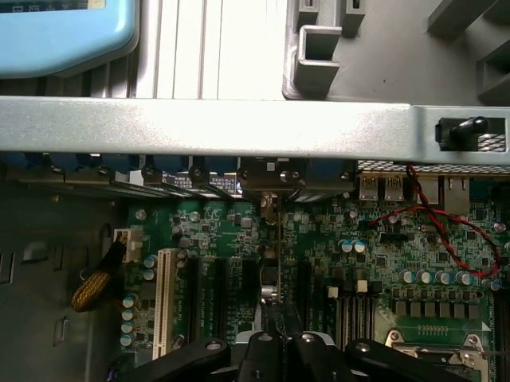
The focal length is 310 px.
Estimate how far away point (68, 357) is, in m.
0.186
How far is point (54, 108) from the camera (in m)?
0.092
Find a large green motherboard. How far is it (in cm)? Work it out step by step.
Pixel: (356, 282)
Edge pixels: (173, 280), (492, 292)
Span in the image = √((492 − 173)² + (292 − 280)²) = 319 px
Physical span ≈ 23.6 cm
Depth = focal length × physical span / span in the image = 310 × 23.6 / 319 = 22.9 cm
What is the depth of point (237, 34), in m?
0.259
